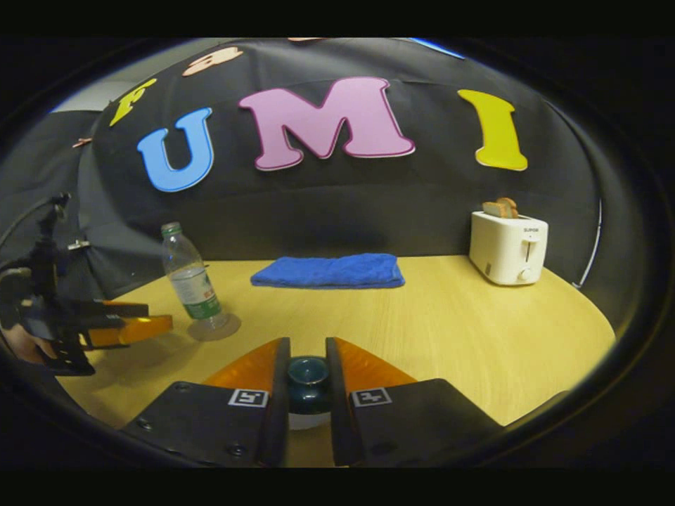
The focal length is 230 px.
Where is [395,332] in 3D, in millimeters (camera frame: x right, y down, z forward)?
(92, 136, 318)

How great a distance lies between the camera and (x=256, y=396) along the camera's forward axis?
62mm

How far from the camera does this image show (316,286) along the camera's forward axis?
51.0 cm

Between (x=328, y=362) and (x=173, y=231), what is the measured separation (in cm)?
31.0

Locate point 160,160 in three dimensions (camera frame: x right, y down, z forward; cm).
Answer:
(-54.6, -34.7, 49.0)

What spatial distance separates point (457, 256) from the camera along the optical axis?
591mm

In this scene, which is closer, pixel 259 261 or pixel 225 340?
pixel 225 340

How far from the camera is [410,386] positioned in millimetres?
72

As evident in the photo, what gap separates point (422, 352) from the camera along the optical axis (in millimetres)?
261

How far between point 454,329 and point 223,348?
1.195ft

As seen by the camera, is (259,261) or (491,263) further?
(259,261)

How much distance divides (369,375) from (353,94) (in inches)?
22.14

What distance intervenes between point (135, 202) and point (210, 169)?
441 millimetres

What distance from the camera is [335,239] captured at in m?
0.613

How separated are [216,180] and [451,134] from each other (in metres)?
0.629

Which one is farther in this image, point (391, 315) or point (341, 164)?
point (341, 164)

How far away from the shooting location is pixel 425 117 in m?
0.399

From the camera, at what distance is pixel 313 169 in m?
0.504

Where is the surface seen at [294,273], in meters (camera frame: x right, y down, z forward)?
(-0.108, 0.060, 0.563)

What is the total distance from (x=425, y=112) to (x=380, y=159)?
0.598 feet

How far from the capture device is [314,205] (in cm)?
56.2

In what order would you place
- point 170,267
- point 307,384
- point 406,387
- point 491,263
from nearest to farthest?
point 406,387 < point 307,384 < point 170,267 < point 491,263

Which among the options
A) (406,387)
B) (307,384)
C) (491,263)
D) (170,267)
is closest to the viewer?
(406,387)
